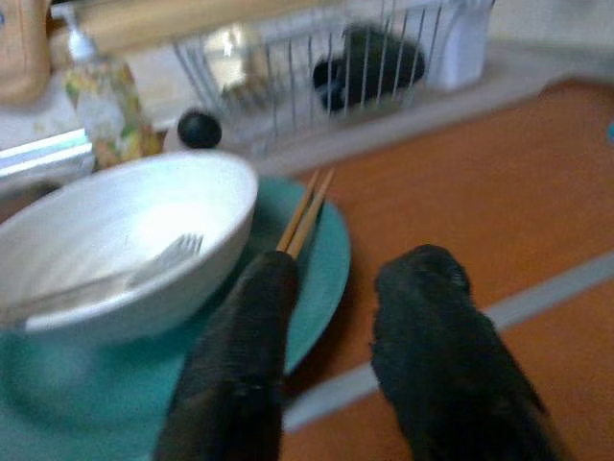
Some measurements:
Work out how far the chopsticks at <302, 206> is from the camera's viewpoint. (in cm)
25.2
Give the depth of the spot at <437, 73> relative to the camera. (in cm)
44.9
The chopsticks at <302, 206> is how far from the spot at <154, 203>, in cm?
11.3
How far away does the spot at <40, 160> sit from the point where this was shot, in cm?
56.6
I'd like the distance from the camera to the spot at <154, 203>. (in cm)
28.2
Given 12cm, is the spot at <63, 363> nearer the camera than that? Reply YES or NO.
NO
